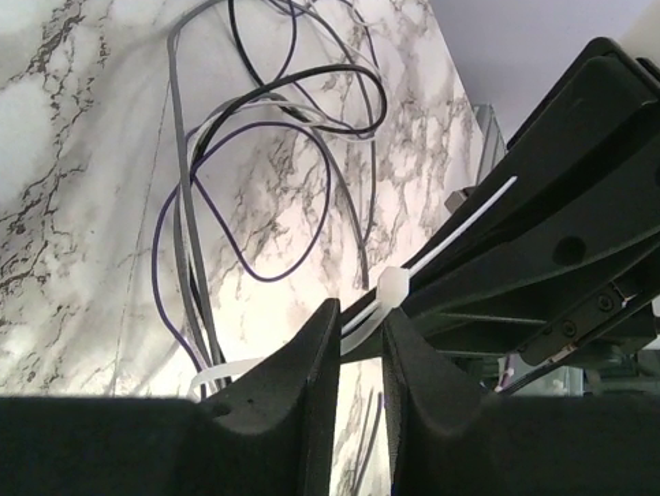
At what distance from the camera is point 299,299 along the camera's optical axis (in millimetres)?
282

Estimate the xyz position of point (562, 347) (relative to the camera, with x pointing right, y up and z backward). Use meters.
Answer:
(0.087, -0.038, -0.195)

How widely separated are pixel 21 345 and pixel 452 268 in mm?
133

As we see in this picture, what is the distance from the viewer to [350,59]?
367 millimetres

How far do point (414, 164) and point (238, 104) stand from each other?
204 mm

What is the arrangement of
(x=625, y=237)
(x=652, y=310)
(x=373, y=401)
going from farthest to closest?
(x=652, y=310), (x=373, y=401), (x=625, y=237)

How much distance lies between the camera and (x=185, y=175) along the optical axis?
230mm

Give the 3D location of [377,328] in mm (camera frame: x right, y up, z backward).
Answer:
(15, -25, -164)

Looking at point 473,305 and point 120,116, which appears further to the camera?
point 120,116

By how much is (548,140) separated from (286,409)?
11.8 centimetres

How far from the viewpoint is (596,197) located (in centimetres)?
14.2

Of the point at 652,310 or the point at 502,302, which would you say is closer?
the point at 502,302

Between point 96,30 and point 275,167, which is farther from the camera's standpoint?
point 275,167

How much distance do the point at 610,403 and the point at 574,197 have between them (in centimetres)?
13.4

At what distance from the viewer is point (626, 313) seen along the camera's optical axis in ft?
0.589

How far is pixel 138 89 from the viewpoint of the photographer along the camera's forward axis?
0.709ft

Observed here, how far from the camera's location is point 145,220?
0.210m

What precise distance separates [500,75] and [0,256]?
614 millimetres

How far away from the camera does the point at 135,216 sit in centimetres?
20.6

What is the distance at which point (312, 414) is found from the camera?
77mm

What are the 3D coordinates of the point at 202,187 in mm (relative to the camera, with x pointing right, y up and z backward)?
(-55, 26, -237)

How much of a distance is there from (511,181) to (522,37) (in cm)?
52.9

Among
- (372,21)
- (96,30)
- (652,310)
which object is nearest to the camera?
(96,30)
